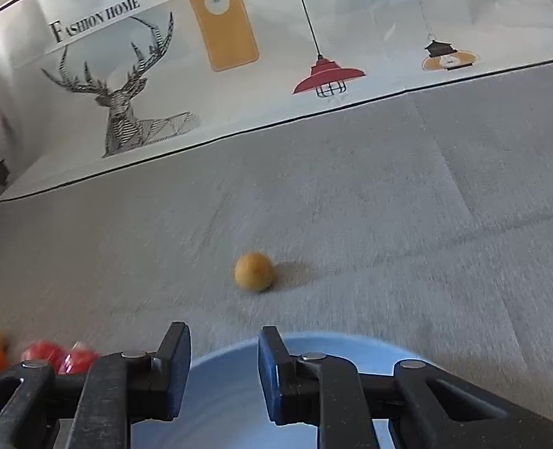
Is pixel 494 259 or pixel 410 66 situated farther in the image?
pixel 410 66

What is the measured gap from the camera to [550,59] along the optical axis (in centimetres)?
38.9

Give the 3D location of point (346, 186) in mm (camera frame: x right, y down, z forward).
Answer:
(53, -29, 338)

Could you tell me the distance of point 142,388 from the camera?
93mm

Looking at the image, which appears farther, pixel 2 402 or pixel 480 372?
pixel 480 372

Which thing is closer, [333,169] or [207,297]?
[207,297]

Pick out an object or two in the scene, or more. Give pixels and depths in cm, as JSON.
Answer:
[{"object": "lone tan fruit", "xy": [256, 272], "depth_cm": 28.1}]

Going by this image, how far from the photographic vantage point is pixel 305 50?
49.5 centimetres

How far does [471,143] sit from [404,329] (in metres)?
0.18

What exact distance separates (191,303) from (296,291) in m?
0.07

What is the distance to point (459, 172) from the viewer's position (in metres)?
0.31

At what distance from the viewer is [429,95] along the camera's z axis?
0.40 metres

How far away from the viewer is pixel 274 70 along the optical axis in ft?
1.64

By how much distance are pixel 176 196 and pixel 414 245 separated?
0.22m

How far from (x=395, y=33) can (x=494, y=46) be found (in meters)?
0.12

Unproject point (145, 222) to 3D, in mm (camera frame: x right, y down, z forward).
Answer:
(-113, -2, 377)

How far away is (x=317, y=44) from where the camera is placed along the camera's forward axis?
0.49 metres

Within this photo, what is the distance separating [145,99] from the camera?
0.52 m
